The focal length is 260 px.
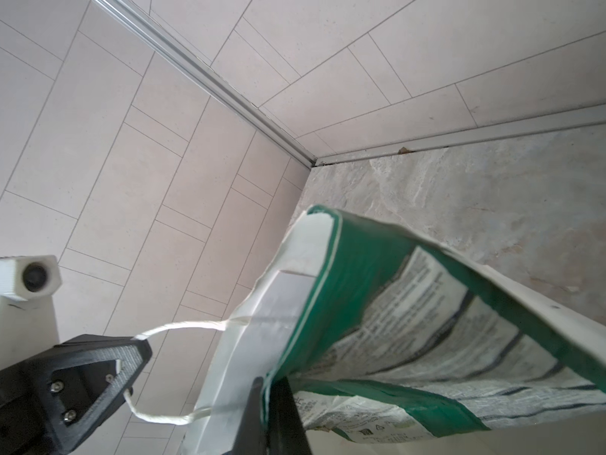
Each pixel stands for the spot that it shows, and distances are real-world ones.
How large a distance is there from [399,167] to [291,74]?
25.0cm

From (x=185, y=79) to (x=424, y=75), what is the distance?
0.483 metres

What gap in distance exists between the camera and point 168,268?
59.3cm

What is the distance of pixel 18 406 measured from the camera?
149 millimetres

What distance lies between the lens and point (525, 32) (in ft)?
0.999

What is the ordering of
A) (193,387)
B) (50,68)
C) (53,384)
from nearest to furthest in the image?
(53,384)
(50,68)
(193,387)

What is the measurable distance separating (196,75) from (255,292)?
627mm

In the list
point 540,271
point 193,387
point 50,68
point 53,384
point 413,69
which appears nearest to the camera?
point 53,384

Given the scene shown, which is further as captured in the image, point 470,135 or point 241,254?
point 241,254

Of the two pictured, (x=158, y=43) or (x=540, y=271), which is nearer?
(x=540, y=271)

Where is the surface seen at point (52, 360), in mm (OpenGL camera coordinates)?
(-185, -91, -160)

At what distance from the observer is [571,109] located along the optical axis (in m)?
0.357

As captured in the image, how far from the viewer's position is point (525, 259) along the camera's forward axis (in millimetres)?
310

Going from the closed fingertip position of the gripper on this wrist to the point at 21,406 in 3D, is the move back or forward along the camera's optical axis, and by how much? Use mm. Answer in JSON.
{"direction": "forward", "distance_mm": 61}

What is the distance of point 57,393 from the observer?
0.157m

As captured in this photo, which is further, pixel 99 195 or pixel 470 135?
pixel 99 195

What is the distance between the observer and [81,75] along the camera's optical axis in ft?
1.515

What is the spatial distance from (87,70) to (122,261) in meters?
0.366

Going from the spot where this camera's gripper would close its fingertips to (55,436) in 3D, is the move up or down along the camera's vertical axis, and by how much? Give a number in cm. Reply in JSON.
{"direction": "down", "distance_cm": 8.5}

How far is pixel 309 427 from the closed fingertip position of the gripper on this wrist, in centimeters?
5.1

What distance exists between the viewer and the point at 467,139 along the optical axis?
16.84 inches

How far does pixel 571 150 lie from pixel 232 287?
26.13 inches

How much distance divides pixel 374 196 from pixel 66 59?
630 mm

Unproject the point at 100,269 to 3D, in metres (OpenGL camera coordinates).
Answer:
(-0.454, -0.086, -0.510)

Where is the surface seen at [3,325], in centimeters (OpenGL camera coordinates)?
(-22.4, -6.8, -15.8)

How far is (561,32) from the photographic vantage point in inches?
11.67

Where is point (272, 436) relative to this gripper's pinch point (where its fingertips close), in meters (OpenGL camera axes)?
(0.005, 0.005, 0.026)
